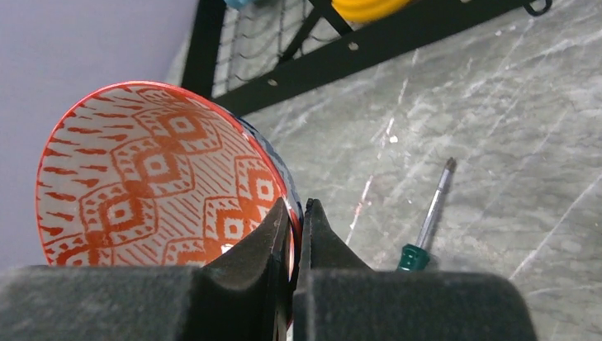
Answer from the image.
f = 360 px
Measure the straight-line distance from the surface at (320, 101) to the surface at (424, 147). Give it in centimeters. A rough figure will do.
14
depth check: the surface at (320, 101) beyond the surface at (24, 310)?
yes
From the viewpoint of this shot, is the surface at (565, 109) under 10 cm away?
no
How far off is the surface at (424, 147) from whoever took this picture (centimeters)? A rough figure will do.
29
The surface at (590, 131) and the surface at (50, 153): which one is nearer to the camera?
surface at (50, 153)
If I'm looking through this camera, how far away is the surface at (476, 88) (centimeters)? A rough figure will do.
28
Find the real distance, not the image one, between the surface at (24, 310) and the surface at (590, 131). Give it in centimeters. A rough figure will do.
29
